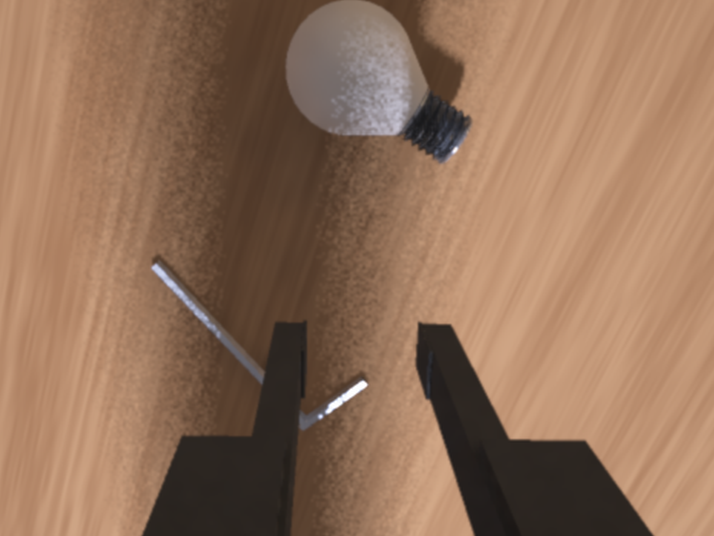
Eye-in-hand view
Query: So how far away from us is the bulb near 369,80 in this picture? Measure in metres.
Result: 0.185 m.
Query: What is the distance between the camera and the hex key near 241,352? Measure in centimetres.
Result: 24.4 cm.
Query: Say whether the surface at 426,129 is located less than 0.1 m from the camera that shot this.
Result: No.
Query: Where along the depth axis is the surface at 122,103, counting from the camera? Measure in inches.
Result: 8.6 in.
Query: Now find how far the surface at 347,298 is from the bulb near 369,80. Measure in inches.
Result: 3.3 in.
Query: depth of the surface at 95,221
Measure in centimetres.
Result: 23.1 cm.
